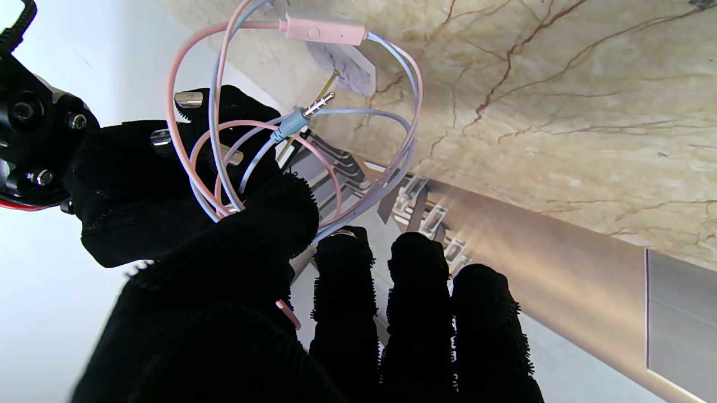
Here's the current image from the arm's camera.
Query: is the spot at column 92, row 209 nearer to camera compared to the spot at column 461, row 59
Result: Yep.
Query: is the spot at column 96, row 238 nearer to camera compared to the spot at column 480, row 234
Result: Yep.
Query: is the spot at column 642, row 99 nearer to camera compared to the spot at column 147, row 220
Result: Nope.
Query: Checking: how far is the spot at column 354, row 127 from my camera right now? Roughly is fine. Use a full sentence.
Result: The z-distance from the camera to the spot at column 354, row 127 is 24 inches.
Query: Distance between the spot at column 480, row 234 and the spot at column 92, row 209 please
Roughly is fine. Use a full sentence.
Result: The distance separating the spot at column 480, row 234 and the spot at column 92, row 209 is roughly 20 inches.
